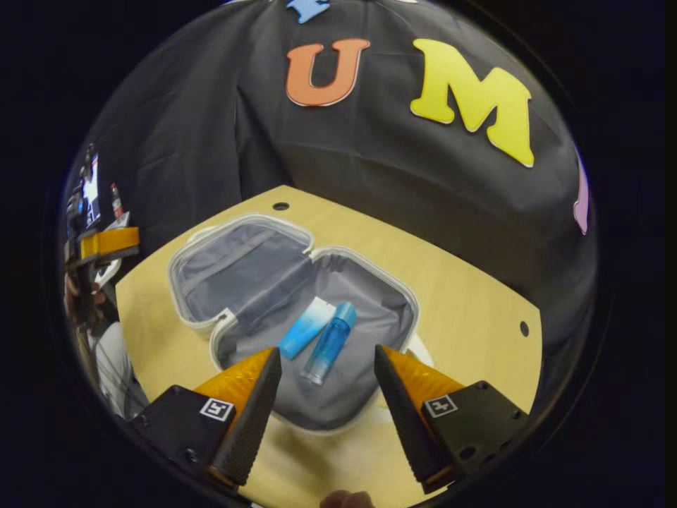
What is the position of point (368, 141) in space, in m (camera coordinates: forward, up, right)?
(0.614, 0.382, 0.094)

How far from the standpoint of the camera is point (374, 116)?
1.835ft

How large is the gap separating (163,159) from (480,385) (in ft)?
3.454

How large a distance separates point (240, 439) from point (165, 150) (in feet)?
3.273

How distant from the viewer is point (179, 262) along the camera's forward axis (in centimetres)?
36.0

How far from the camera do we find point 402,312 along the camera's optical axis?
34.9 centimetres

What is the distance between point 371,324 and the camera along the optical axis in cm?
34.9

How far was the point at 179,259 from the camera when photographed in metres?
0.365

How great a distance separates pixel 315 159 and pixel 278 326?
56.5cm

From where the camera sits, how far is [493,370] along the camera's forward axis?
31.4cm

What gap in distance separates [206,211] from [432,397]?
943mm

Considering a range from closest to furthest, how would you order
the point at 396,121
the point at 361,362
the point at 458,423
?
the point at 458,423, the point at 361,362, the point at 396,121

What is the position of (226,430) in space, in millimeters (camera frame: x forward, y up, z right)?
(53, -73, -40)

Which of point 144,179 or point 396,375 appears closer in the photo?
point 396,375

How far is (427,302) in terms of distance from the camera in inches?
17.42

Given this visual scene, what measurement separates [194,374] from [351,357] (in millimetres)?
244

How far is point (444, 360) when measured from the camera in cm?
33.2

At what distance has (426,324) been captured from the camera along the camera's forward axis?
0.394 m

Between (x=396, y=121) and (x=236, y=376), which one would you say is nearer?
(x=236, y=376)

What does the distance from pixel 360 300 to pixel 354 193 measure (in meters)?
0.463

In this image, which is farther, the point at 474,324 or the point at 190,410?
the point at 474,324

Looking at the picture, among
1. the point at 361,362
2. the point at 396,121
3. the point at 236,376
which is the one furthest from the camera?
the point at 396,121

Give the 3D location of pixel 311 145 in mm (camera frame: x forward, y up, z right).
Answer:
(631, 375, -75)
